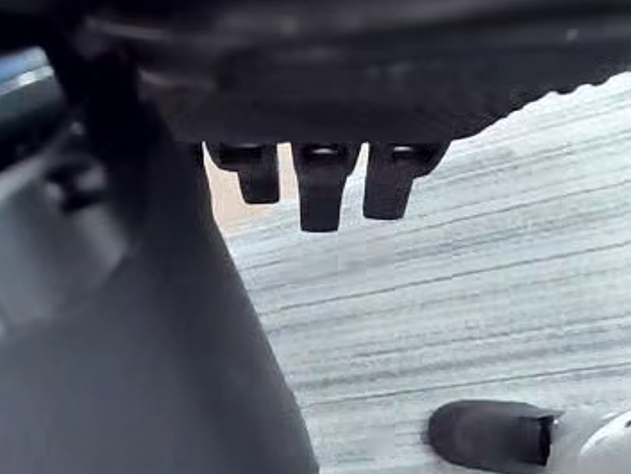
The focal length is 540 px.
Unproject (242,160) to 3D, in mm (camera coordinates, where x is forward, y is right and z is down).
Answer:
(120, -16, -17)

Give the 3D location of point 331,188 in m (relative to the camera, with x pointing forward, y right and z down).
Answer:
(0.133, 0.004, -0.012)

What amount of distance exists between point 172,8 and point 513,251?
61.5 centimetres

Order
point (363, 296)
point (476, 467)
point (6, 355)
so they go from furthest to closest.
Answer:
point (363, 296) → point (476, 467) → point (6, 355)

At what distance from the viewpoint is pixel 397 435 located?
0.602 metres

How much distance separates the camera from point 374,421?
614mm

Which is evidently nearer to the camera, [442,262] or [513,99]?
[513,99]

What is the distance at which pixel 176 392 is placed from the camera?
0.065 metres

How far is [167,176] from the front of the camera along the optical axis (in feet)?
0.210

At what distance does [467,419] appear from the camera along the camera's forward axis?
1.844 feet

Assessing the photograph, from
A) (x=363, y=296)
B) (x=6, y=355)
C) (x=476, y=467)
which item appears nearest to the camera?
(x=6, y=355)

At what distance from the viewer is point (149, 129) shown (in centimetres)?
6.2

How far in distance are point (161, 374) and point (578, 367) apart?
0.592 metres

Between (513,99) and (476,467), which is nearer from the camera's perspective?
(513,99)

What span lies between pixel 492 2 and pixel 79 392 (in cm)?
6.0

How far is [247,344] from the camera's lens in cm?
7.7

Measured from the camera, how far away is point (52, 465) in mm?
61

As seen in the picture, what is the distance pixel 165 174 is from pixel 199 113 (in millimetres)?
13

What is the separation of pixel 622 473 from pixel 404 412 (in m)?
0.434

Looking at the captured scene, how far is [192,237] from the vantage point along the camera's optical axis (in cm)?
6.7

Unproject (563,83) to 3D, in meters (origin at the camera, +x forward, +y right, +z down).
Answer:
(0.070, 0.031, -0.019)

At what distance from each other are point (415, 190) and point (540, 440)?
0.311 m

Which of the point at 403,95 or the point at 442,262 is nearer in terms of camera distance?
the point at 403,95
